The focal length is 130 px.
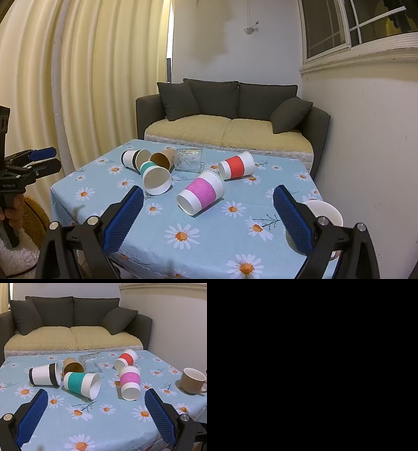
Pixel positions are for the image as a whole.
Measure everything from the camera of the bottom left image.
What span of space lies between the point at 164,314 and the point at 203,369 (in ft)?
1.766

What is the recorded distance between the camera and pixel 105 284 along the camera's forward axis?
1.428m

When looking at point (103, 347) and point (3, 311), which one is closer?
point (103, 347)

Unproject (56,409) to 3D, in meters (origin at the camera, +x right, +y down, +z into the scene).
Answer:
(-0.119, 0.111, 0.311)

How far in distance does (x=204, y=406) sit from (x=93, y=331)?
1062 millimetres

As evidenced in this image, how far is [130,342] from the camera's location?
1076 mm

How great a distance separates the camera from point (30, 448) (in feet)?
0.636

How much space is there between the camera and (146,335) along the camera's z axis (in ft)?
3.675

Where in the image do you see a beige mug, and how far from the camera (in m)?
(193,380), 0.373 m

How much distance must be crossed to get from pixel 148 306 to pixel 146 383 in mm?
933

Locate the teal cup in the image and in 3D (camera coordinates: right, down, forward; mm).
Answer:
(82, 385), at (-56, 48, 340)

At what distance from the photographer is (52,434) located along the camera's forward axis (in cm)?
24.2

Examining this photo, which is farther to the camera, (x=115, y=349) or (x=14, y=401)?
(x=115, y=349)

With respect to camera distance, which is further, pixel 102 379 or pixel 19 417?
pixel 102 379

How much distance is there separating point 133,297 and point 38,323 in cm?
105.2

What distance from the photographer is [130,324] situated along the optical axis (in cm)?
122.7

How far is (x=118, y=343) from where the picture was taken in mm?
1033

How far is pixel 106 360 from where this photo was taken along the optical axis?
1.987 ft

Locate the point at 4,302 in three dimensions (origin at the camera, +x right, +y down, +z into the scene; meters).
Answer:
(-1.204, -0.761, 1.109)
